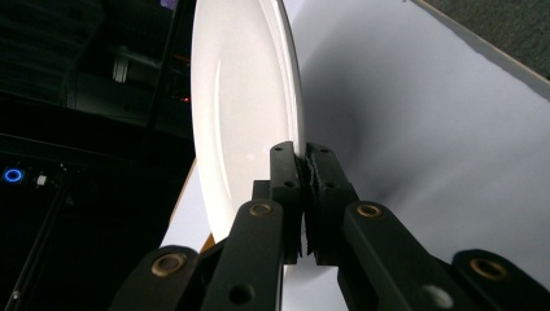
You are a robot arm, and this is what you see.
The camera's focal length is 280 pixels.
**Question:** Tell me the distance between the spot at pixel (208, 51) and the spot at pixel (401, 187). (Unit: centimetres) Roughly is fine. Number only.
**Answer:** 18

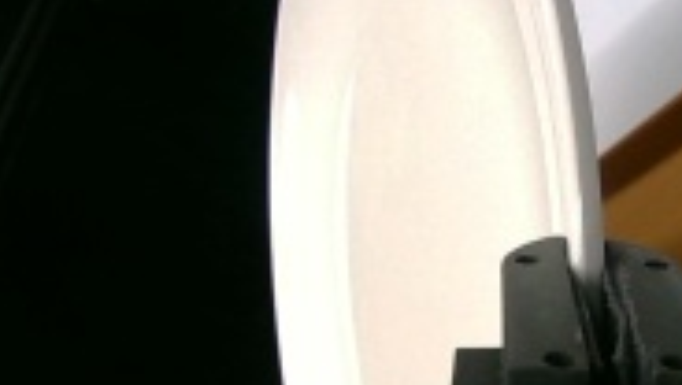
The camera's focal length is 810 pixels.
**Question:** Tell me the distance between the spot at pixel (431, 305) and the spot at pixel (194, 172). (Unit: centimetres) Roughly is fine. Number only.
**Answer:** 126

